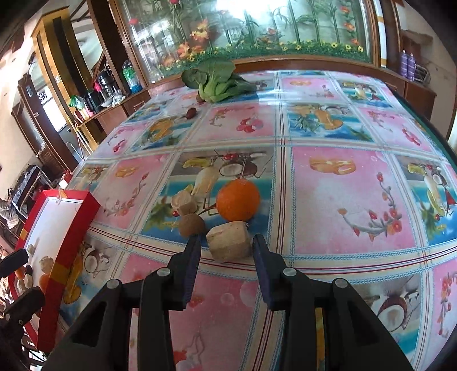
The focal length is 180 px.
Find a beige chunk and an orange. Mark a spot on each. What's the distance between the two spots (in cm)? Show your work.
Beige chunk: at (229, 241), depth ≈ 11.1 cm
Orange: at (238, 199), depth ≈ 12.6 cm
Offset in the image plane ≈ 2.8 cm
Depth offset = 12.6 - 11.1 = 1.5 cm
Straight-line distance = √(offset in the image plane² + depth offset²) = √(2.8² + 1.5²) = 3.2 cm
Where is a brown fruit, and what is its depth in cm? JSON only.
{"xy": [191, 114], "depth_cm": 31.5}
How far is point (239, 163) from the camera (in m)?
0.19
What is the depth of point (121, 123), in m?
0.42
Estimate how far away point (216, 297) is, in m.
0.11
